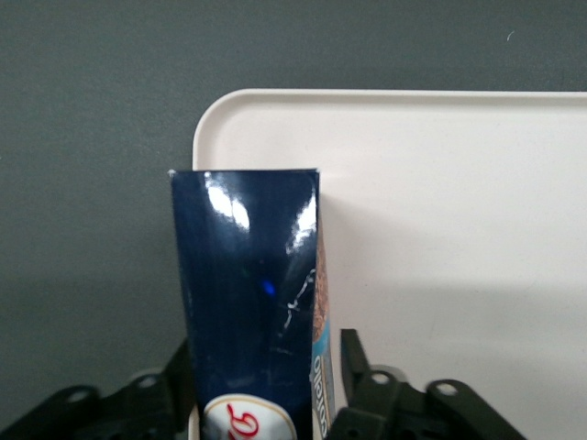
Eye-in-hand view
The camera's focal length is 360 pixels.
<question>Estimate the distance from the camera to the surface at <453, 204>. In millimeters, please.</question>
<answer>About 205 millimetres</answer>
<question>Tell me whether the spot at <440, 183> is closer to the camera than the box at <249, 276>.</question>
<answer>No</answer>
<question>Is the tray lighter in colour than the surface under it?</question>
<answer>Yes, the tray is lighter than the surface under it.</answer>
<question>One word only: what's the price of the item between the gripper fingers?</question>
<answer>Unknown</answer>
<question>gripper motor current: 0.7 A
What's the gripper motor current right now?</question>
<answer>The gripper motor current is 0.7 A.</answer>
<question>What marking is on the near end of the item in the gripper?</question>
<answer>red script in a white oval</answer>
